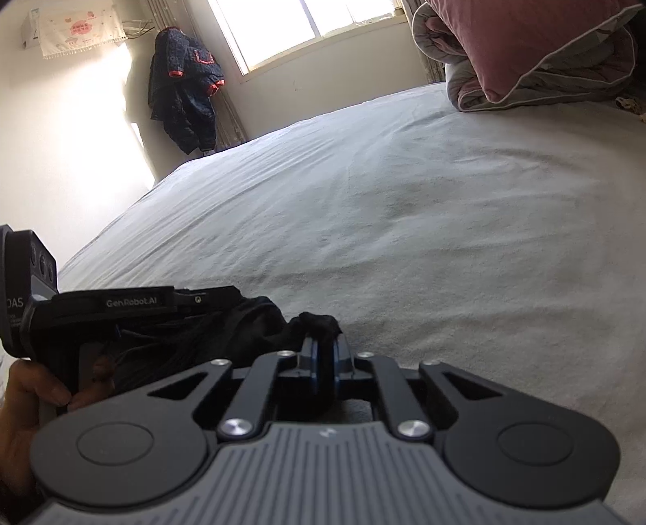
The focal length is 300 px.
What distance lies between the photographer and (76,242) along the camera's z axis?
4.823ft

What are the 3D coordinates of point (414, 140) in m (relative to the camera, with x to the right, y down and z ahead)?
(0.141, -0.188, 0.424)

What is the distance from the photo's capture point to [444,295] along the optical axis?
0.540 feet

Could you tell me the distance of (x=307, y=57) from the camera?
1.923m

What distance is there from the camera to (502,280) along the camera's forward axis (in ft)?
0.501

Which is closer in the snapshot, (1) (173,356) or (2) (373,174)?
(1) (173,356)

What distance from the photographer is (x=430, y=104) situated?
2.124 ft

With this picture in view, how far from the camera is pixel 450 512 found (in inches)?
1.25

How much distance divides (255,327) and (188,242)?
1.096 ft

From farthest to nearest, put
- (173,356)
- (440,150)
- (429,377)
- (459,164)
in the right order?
(440,150) > (459,164) > (173,356) > (429,377)

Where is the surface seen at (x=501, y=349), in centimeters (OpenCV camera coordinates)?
(8.5, 4.1, 12.2)

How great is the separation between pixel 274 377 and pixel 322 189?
33.4 cm

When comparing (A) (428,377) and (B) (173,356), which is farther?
(B) (173,356)

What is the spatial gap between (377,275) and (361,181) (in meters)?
0.187

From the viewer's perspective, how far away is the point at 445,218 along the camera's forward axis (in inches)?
8.86

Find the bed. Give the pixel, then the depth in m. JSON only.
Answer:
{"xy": [404, 201], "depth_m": 0.275}

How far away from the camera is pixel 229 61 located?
2.051 m

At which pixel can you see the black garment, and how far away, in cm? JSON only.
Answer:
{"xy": [250, 323], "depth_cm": 17.1}
